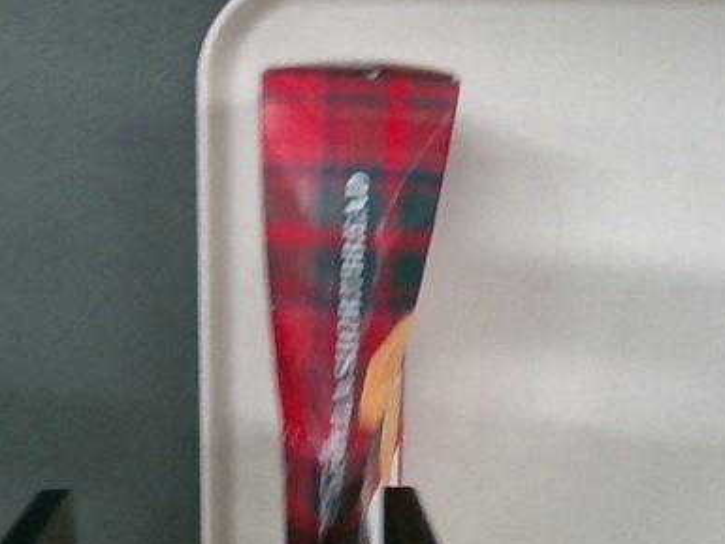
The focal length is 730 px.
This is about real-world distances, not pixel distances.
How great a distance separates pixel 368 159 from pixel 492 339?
5.26 inches

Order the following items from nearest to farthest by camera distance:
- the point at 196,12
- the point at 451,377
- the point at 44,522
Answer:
the point at 44,522 < the point at 196,12 < the point at 451,377

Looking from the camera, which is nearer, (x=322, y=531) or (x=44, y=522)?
(x=44, y=522)

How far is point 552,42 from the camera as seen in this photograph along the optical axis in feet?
0.822

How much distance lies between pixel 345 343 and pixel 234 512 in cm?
14.6

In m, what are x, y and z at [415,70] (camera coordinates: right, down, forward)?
(0.011, -0.042, 0.155)

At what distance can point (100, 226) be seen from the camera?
250 mm

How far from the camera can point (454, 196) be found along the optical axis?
0.256 m

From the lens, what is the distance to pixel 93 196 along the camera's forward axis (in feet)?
0.813

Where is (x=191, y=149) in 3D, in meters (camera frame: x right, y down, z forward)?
(-0.059, -0.042, 0.248)

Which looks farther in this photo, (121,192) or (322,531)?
(121,192)

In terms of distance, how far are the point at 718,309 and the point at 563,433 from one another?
69mm

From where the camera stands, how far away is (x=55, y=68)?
0.240 m

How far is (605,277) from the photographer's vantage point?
0.265m

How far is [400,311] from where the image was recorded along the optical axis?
0.155 metres

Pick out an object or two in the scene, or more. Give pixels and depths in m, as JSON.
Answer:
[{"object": "red cookie box", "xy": [347, 381], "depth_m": 0.153}]

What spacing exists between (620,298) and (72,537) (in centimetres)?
19.8

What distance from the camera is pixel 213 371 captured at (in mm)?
256
